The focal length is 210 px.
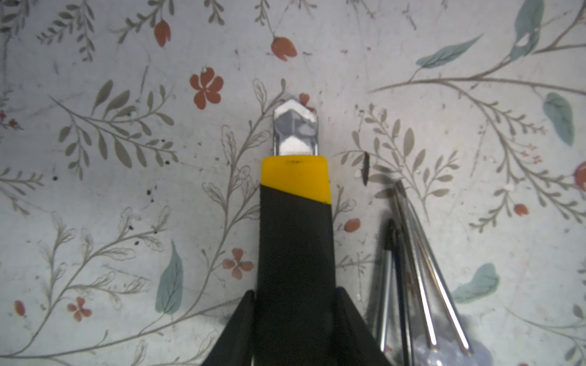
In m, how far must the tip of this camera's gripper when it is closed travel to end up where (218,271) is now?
0.039

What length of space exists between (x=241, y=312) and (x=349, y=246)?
0.053 m

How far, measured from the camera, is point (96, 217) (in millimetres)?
103

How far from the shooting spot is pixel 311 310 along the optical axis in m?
0.083

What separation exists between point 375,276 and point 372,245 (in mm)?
14

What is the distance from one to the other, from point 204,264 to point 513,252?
0.146 meters

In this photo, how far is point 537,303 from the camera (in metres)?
0.095

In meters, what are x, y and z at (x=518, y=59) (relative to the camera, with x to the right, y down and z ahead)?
(0.098, -0.050, 0.089)

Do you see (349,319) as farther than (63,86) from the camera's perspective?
No

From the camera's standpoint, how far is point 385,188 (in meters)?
0.095

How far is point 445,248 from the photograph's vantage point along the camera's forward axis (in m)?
0.095

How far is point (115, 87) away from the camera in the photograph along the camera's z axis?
3.87 inches

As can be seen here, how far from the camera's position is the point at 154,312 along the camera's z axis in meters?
0.105

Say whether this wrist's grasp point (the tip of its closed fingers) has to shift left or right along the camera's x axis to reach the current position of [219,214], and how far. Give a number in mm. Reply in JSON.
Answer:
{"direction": "left", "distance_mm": 35}

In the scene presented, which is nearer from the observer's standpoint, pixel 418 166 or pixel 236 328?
pixel 236 328

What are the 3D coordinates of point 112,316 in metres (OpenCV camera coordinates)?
(-0.094, 0.064, 0.106)

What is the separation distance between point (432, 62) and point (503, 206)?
0.225 feet

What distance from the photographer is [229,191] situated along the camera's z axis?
3.89 inches

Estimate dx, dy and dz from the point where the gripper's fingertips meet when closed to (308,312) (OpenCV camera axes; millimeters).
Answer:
(7, -2, -11)

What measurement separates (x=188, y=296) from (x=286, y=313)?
5.4 centimetres

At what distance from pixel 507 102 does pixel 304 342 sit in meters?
0.129

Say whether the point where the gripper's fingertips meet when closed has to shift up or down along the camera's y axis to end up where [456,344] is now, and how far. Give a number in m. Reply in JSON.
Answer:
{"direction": "down", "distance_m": 0.021}

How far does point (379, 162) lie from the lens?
94 mm

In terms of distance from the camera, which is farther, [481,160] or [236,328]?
[481,160]

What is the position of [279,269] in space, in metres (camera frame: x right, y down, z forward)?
(-0.006, 0.033, 0.085)
